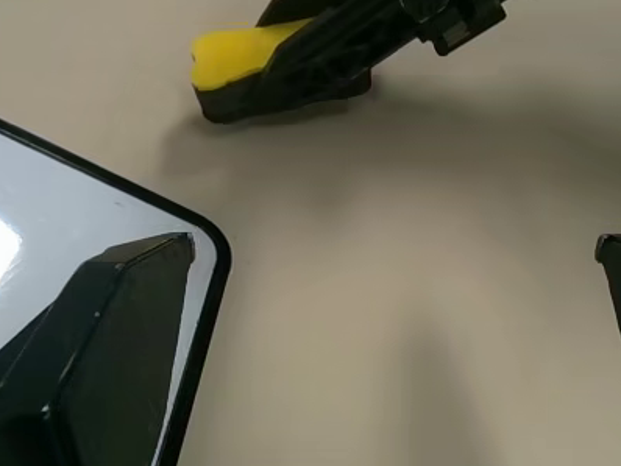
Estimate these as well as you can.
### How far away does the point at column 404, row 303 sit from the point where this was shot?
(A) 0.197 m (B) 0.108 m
(A)

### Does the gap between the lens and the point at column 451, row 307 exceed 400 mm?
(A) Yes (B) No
(B)

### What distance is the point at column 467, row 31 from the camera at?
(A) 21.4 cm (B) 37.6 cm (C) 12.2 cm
(A)

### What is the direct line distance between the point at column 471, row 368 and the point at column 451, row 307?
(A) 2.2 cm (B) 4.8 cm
(A)

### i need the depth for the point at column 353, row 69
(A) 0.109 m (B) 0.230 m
(B)

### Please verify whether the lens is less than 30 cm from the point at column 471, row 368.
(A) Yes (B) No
(A)

